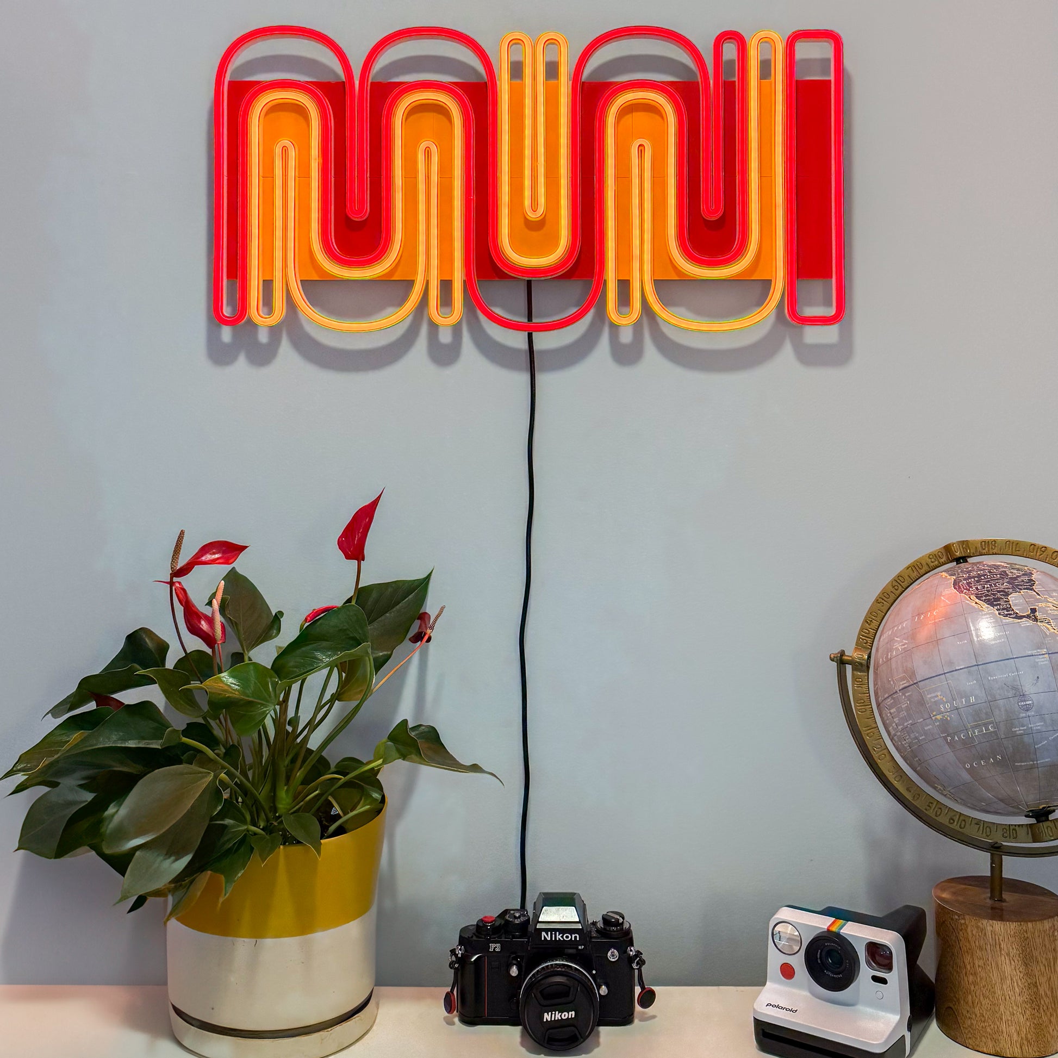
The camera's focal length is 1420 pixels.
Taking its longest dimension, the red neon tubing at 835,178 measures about 25.5 centimetres.
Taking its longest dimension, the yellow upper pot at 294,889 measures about 16.0 centimetres.
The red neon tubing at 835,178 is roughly 4.9 centimetres across.
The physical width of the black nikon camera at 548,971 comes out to 14.9 centimetres.
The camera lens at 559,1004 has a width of 6.0 centimetres.
